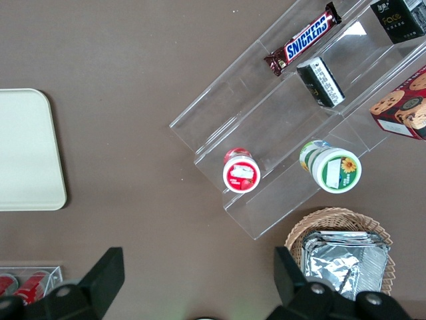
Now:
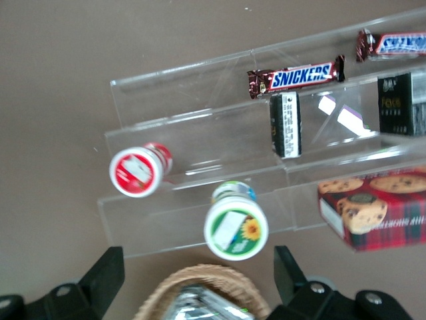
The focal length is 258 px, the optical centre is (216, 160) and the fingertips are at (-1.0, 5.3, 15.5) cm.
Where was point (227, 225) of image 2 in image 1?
[331, 171]
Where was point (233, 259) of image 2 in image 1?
[345, 190]
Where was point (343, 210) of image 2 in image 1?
[402, 118]
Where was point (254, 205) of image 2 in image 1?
[342, 149]
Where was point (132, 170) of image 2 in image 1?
[239, 174]
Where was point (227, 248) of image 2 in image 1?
[338, 186]
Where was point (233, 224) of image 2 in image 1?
[336, 168]
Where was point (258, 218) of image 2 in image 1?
[349, 155]
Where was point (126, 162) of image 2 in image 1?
[233, 171]
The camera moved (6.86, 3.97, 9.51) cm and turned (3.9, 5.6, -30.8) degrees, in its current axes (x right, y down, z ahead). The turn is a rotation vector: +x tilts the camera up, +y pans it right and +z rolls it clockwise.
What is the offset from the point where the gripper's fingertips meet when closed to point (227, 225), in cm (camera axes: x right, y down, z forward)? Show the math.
In image 1: (331, 171)
Lens distortion: small
With the camera's turn undone = (331, 171) rotated by (-3.9, -5.6, 30.8) degrees = (279, 237)
Disparity in x = 279 - 227 = 52 px
Pixels from centre = 279 - 216 = 63 px
Depth = (focal length * move right - pixels from centre * move ahead) / disparity = (258 * 6.86 - 63 * 9.51) / 52 = (1769.88 - 599.13) / 52 = 1170.75 / 52 = 22.5 cm
Right of the camera = (x - centre x) * depth / focal length = (227 - 216) * 22.5 / 258 = 1.0 cm
Down from the camera = (y - centre y) * depth / focal length = (225 - 160) * 22.5 / 258 = 5.7 cm
From the fingertips = (right, down, depth) - fingertips = (1.0, 5.7, 22.5) - (-1.0, 5.3, 15.5) = (2.0, 0.4, 7.0) cm
Between the fingers? no
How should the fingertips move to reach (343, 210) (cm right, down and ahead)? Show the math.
In image 1: (402, 118)
Lens distortion: small, but the shift is too small to rely on once the turn is undone
Estimated depth ≈ 23.0 cm
Right of the camera ≈ 11.5 cm
Down from the camera ≈ 4.5 cm
From the fingertips = (right, down, depth) - fingertips = (11.5, 4.5, 23.0) - (-1.0, 5.3, 15.5) = (12.5, -0.8, 7.5) cm
Between the fingers? no
